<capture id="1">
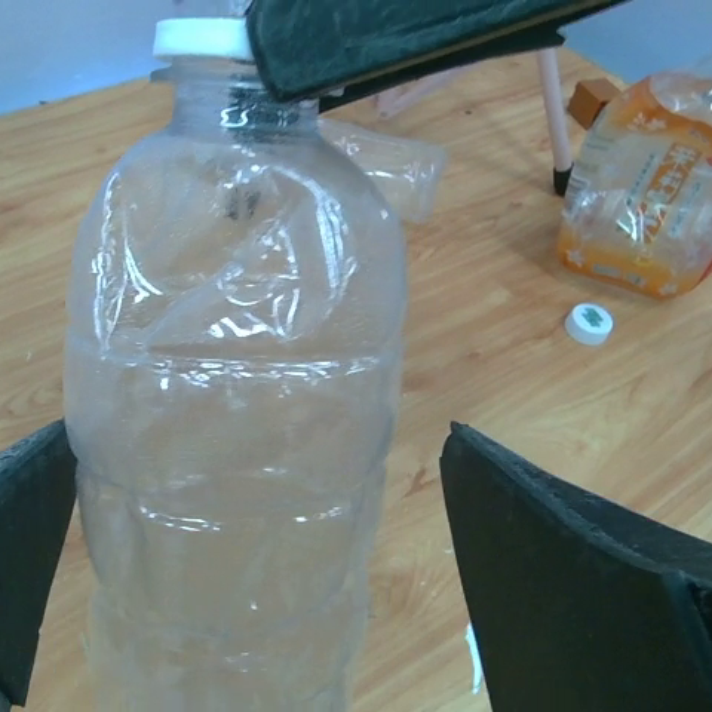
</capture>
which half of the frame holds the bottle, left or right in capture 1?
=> Right
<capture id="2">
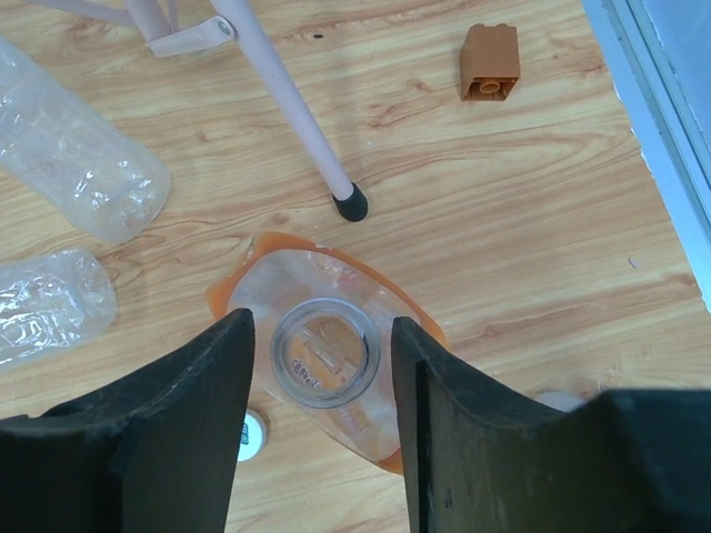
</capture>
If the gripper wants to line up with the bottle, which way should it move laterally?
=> Left
